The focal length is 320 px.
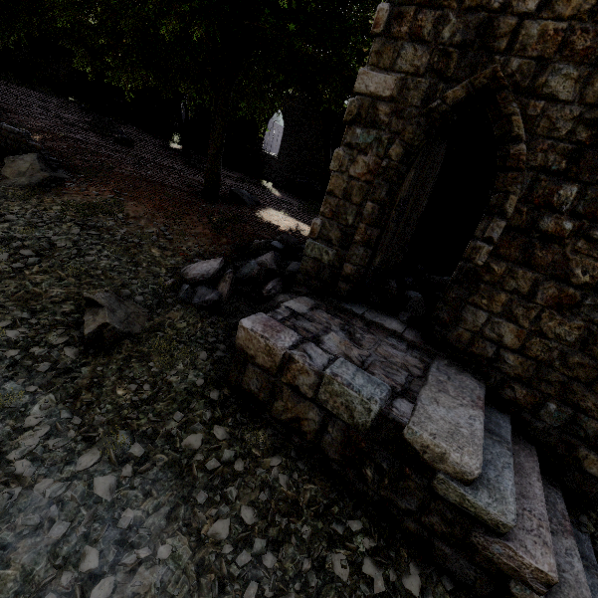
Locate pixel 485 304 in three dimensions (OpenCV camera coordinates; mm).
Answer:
(2980, 95, 5082)

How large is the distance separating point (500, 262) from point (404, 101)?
9.63 feet

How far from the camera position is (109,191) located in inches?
368

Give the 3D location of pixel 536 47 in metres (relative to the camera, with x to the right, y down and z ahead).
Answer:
(3.11, -3.29, 4.17)

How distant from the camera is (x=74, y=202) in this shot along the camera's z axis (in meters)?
8.46

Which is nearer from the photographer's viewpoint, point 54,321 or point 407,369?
point 407,369

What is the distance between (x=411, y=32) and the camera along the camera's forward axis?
4832mm

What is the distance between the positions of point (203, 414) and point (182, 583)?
189 centimetres

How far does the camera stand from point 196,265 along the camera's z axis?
23.0 feet

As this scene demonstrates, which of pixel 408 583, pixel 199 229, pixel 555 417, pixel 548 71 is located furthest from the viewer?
pixel 199 229

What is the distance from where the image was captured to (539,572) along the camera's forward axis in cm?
325

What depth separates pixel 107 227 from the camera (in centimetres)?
791

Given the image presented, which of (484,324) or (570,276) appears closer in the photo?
(570,276)

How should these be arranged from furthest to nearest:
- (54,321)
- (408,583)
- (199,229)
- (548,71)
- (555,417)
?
(199,229), (54,321), (555,417), (548,71), (408,583)

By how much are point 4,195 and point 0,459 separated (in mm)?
7326

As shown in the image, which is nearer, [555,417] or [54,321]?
[555,417]

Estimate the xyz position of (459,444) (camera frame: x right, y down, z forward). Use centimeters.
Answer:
(182, 165, 359)

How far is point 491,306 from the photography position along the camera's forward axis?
199 inches

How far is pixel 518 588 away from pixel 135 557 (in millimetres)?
4014

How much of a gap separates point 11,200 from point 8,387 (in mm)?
5930

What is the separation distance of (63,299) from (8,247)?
2120 mm

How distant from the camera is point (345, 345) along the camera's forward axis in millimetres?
4967

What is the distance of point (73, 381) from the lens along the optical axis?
4.58m
